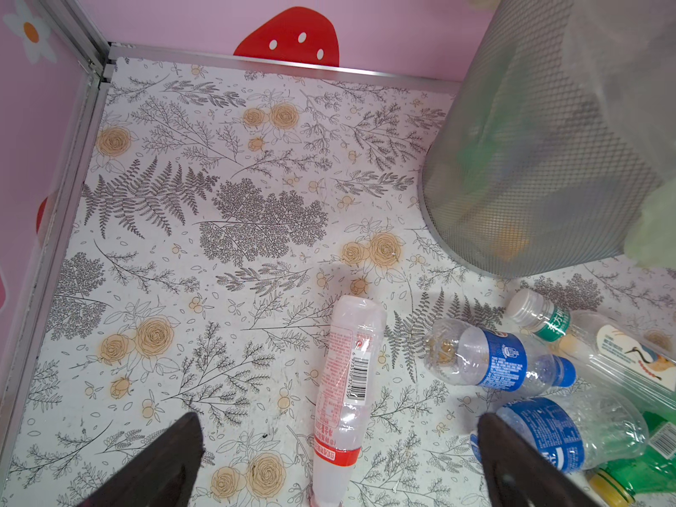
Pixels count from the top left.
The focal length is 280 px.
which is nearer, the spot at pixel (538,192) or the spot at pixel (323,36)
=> the spot at pixel (538,192)
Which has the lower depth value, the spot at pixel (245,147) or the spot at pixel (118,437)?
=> the spot at pixel (118,437)
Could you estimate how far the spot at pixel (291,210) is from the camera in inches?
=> approx. 14.3 in
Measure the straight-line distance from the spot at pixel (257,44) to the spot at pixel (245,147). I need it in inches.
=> approx. 6.1 in
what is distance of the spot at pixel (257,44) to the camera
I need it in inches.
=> approx. 16.7 in
